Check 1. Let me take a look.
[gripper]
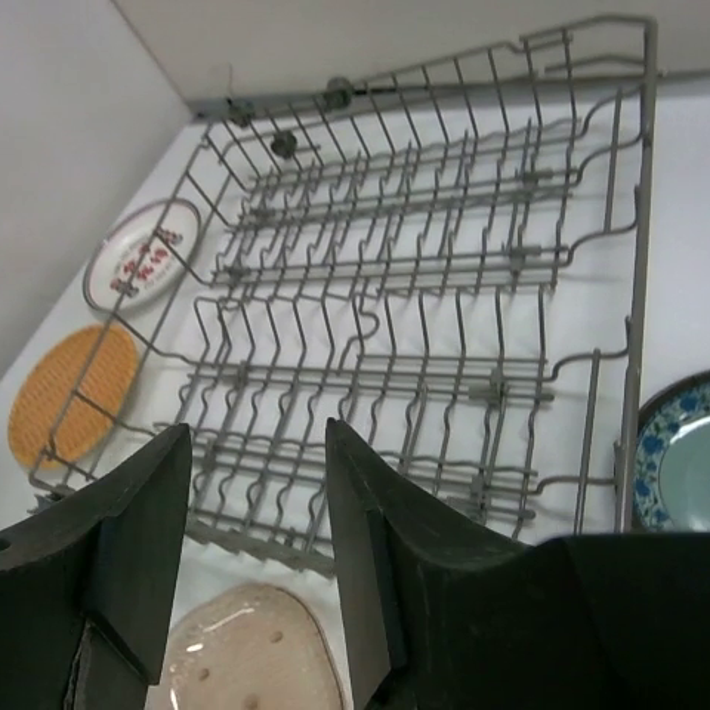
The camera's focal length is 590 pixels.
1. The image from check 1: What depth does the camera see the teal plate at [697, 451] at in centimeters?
Approximately 33.9 centimeters.
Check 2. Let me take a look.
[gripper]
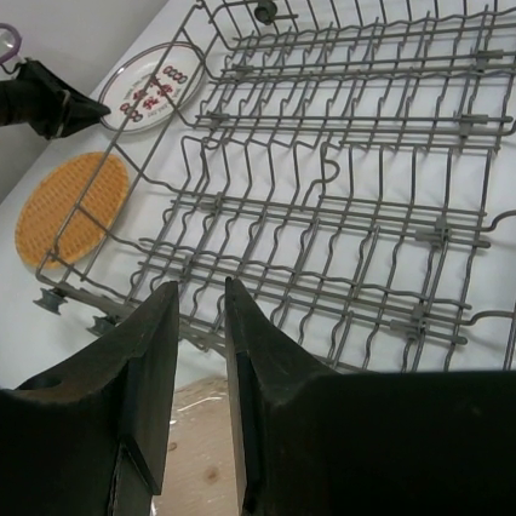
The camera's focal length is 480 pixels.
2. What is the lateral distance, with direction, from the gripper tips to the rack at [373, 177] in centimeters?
About 15.8 centimeters right.
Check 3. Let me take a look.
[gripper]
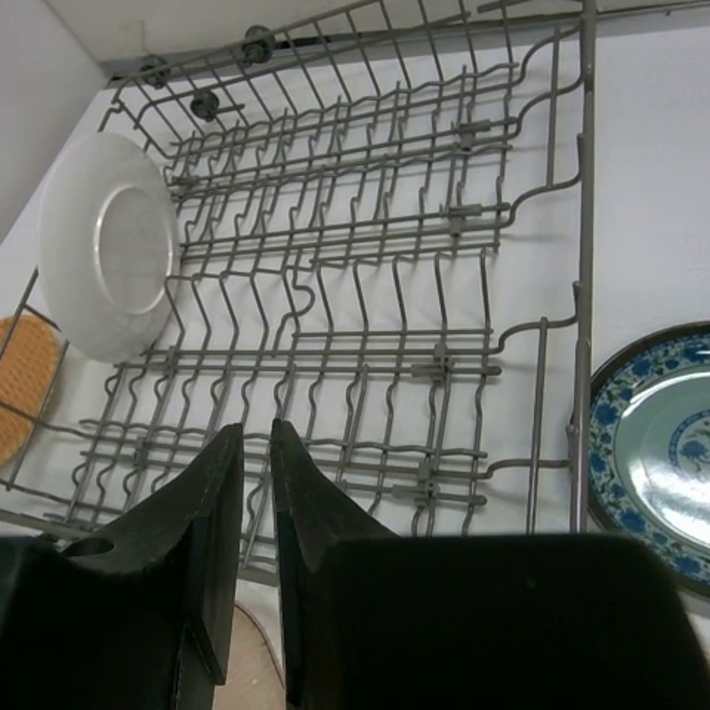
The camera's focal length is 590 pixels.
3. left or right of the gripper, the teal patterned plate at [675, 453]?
My answer: right.
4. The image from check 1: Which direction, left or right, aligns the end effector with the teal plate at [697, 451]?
From what I can see, right.
